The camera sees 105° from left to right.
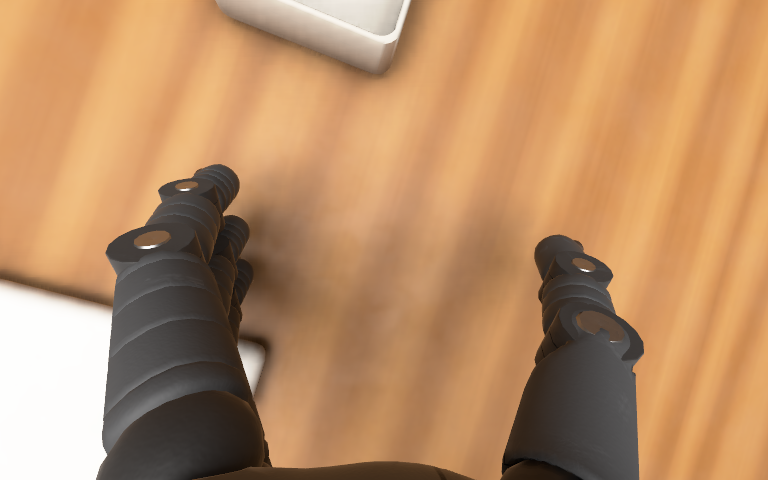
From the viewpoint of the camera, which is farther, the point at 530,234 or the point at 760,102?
the point at 760,102

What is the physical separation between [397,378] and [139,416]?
0.465ft

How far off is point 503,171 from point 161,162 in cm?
18.0

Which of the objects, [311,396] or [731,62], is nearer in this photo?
[311,396]

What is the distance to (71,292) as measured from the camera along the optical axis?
0.142 metres

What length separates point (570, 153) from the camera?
0.581 ft

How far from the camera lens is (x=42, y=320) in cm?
12.8

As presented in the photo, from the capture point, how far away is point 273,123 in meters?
0.153

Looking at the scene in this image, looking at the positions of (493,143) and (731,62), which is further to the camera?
(731,62)

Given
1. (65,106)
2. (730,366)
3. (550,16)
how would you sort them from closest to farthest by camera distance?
(65,106) < (550,16) < (730,366)

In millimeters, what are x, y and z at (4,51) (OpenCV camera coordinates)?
(-175, -87, 137)

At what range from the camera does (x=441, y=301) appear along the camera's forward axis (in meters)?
0.167

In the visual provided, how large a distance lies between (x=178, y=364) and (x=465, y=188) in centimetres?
15.4

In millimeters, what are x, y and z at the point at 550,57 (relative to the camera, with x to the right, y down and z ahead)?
(98, -107, 175)

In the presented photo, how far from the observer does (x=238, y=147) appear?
151mm

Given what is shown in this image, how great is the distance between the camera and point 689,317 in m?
0.190

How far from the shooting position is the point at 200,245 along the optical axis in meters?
0.080

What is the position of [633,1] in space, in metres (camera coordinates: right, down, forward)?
(0.153, -0.146, 0.182)

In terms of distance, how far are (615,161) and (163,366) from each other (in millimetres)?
232

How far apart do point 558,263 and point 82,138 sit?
21.9 cm

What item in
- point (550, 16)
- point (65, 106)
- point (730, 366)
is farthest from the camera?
point (730, 366)

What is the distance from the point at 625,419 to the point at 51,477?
0.711 feet

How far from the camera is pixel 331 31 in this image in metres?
0.134
